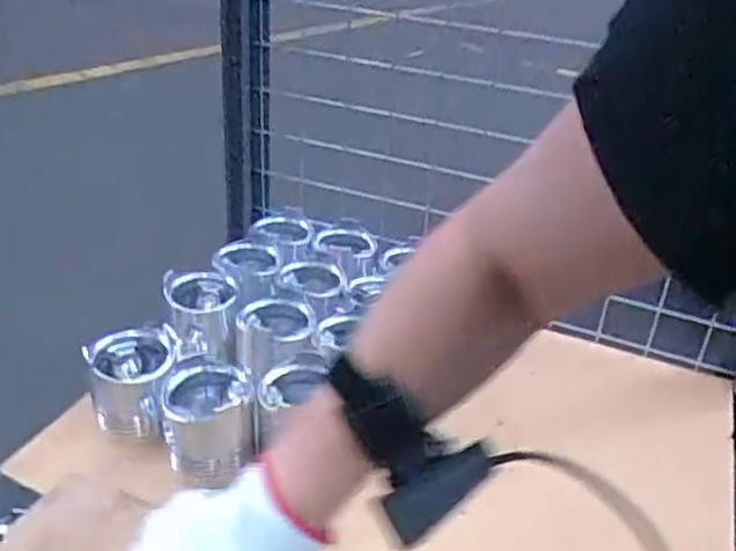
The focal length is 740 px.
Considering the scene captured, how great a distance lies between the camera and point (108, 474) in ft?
2.316

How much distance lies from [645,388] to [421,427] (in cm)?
53.5

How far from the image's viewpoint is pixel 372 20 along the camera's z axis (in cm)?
96.4

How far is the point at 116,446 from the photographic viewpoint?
717 millimetres

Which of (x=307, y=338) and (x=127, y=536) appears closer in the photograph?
(x=127, y=536)

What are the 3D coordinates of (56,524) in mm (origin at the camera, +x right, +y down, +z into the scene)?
(-269, 215, 640)

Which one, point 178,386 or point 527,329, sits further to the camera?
point 178,386

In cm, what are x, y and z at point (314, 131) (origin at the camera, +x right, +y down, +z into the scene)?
(-7.1, -18.9, 97.4)

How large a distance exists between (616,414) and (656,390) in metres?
0.056

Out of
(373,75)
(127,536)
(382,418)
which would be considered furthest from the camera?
(373,75)

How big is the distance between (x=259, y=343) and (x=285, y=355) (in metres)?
0.030

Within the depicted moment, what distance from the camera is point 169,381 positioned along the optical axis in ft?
2.287

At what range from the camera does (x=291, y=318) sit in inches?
32.77

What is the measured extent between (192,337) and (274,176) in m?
0.296

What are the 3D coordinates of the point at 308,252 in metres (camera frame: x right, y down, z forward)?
(-0.076, -0.029, 0.952)

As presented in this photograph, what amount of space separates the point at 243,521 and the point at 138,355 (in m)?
0.397

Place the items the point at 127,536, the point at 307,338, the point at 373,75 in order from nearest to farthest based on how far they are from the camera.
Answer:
the point at 127,536 → the point at 307,338 → the point at 373,75

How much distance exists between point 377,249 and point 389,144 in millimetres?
138

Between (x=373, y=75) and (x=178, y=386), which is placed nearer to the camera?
(x=178, y=386)

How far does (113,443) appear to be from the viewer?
71.6cm

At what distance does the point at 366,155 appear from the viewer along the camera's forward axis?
0.970m

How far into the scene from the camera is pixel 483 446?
408 millimetres

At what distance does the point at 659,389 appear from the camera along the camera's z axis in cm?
85.3
